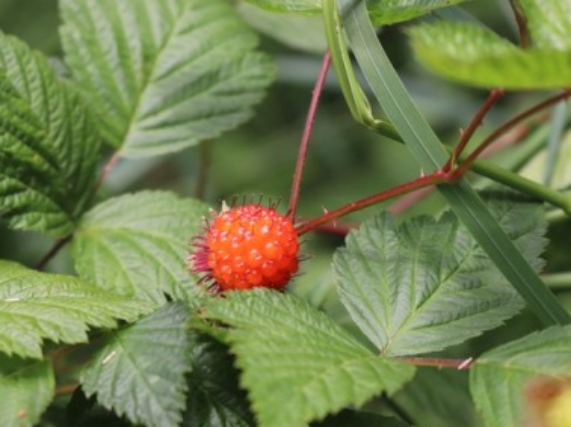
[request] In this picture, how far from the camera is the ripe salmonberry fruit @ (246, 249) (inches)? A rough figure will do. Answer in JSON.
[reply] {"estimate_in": 10}
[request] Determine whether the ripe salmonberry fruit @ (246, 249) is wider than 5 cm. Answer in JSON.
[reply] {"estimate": false}
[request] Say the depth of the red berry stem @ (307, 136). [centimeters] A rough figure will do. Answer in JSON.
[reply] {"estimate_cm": 28}
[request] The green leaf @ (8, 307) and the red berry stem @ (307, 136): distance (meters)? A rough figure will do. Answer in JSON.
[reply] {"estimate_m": 0.07}
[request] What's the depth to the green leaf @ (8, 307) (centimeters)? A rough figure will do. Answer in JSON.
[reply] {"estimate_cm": 26}
